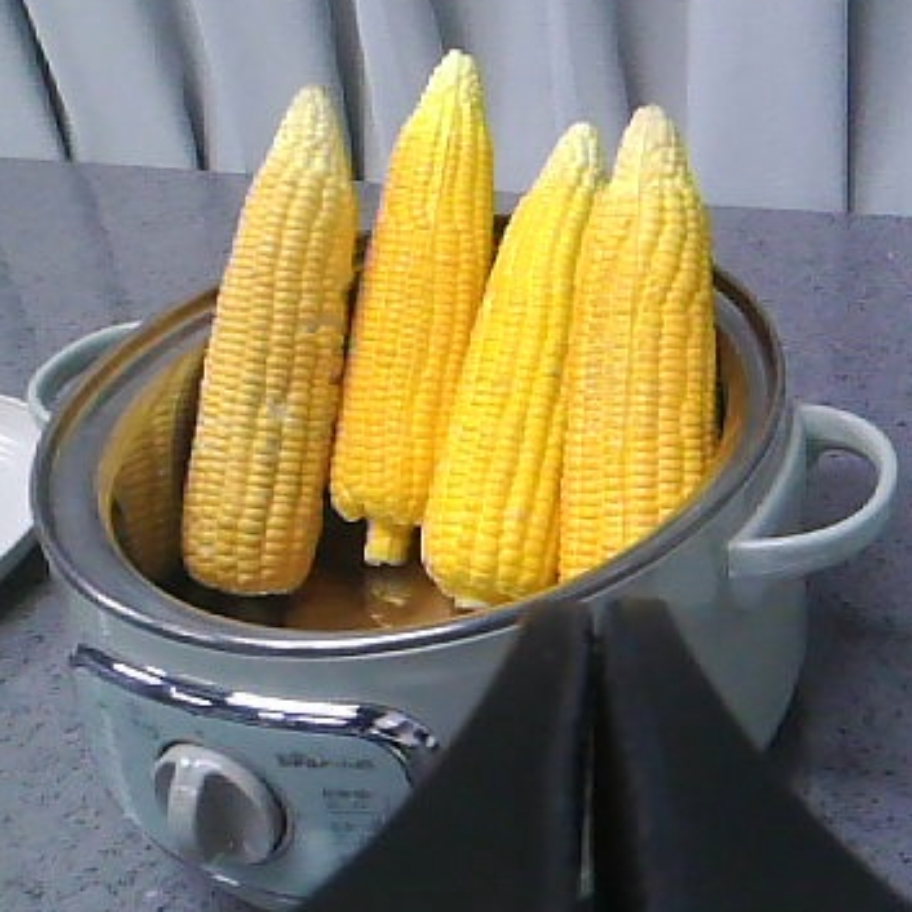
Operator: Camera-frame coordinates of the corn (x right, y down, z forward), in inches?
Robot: (-4.6, 0.9, 17.4)
